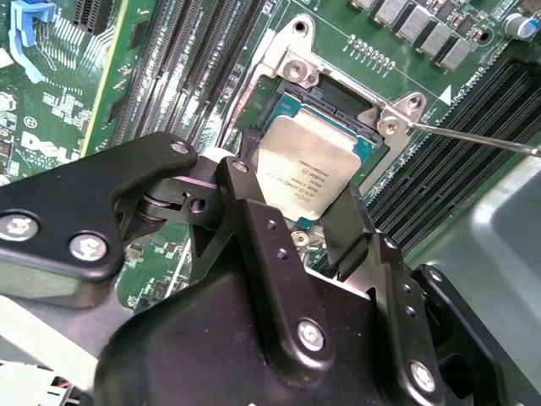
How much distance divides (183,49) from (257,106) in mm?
35

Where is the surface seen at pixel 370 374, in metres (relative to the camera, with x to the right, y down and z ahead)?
(0.022, 0.037, 0.071)

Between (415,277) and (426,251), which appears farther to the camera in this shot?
(426,251)

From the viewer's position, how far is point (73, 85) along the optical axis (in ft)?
0.440

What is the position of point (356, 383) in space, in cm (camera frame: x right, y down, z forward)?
(1.7, 3.7, 6.7)

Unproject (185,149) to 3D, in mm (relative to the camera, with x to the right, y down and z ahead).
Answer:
(-27, -17, 107)

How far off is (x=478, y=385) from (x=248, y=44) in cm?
13.1

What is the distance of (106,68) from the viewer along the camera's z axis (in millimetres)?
100

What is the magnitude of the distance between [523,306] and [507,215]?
0.147 feet

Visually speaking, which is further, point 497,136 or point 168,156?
point 497,136

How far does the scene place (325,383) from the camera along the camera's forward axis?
63 mm

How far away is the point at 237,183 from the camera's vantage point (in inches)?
3.96

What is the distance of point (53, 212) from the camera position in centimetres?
6.4

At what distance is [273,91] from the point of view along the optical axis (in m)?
0.135

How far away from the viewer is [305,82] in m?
0.132

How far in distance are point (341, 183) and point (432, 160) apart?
0.150ft

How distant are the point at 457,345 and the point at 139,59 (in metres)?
0.146

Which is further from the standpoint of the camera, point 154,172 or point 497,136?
point 497,136

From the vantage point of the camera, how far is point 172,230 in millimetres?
177

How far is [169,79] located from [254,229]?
8.2cm

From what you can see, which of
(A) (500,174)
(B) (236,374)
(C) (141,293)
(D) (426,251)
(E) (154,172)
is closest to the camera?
(B) (236,374)

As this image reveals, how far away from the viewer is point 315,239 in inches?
6.96

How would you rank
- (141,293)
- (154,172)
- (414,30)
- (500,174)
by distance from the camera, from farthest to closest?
(141,293), (500,174), (414,30), (154,172)
